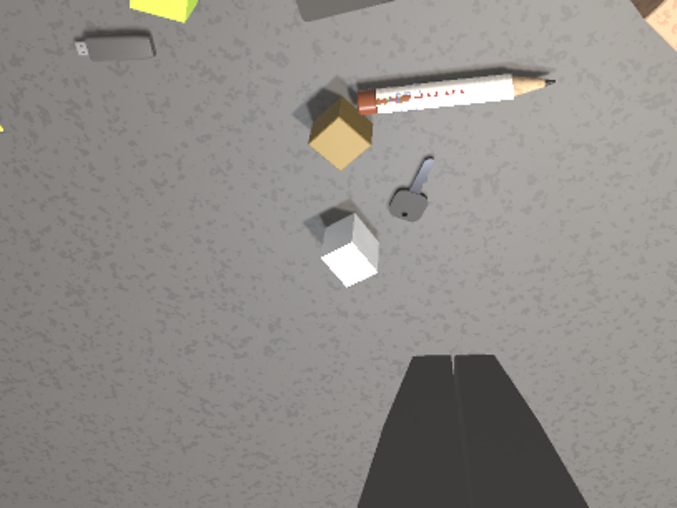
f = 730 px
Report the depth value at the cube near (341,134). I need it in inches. 16 in.
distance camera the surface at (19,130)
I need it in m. 0.46 m.
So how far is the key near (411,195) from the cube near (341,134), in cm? 7 cm.
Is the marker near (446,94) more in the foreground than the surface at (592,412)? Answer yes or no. Yes.
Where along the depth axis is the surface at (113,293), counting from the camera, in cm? 54 cm.
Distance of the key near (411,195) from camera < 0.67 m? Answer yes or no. Yes.
